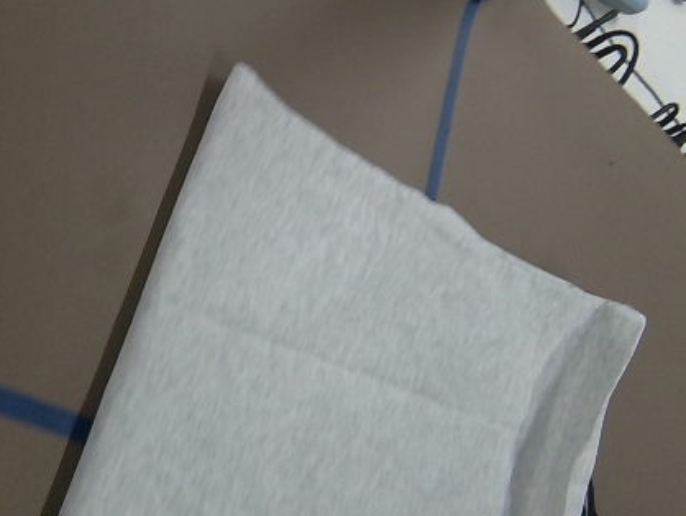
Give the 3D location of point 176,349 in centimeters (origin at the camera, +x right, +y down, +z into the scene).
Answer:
(-7.0, 3.8, 31.7)

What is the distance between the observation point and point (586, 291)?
56.9 centimetres

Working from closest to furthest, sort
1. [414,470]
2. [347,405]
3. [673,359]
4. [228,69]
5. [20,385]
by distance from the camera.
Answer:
[20,385] < [228,69] < [347,405] < [414,470] < [673,359]

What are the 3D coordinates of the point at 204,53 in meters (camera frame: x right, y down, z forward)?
(-0.064, -0.095, 0.350)

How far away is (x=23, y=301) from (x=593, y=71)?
0.495 meters

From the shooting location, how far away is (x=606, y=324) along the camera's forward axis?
1.871 feet

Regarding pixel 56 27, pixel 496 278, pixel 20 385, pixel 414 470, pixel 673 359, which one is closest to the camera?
pixel 20 385

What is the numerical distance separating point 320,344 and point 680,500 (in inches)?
15.96

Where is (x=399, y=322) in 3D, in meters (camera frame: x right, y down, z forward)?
(0.031, 0.035, 0.420)

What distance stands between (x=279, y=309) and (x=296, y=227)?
0.042m

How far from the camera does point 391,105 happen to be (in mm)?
440

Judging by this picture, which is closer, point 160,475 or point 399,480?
point 160,475

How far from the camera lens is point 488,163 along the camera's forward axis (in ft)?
1.642

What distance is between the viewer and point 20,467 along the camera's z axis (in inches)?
10.52

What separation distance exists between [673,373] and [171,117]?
0.496 m

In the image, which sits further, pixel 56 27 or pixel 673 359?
pixel 673 359

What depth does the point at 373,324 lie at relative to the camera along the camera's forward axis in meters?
0.405

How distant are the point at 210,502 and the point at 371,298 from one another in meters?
0.139

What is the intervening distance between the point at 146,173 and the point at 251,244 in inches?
2.38

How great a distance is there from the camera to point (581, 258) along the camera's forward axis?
1.869 ft

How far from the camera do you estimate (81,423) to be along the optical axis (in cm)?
28.6

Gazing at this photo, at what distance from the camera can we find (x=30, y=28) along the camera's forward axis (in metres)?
0.291
